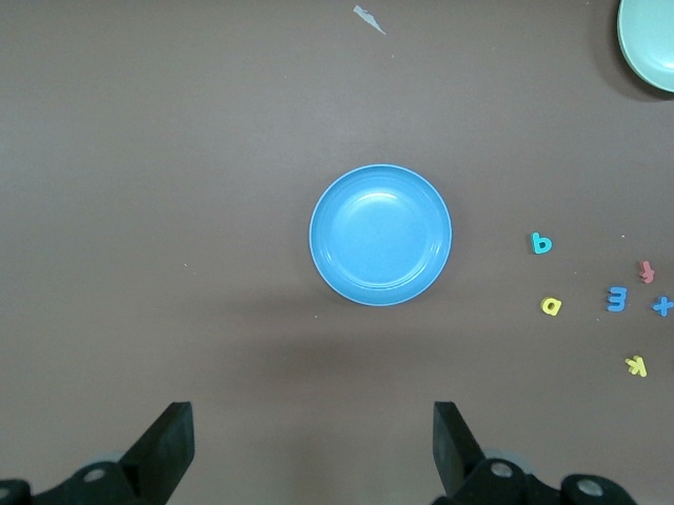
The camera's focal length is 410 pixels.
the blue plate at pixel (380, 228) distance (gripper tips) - 17.1 in
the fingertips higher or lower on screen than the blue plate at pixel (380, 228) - lower
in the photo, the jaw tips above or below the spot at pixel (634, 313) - below
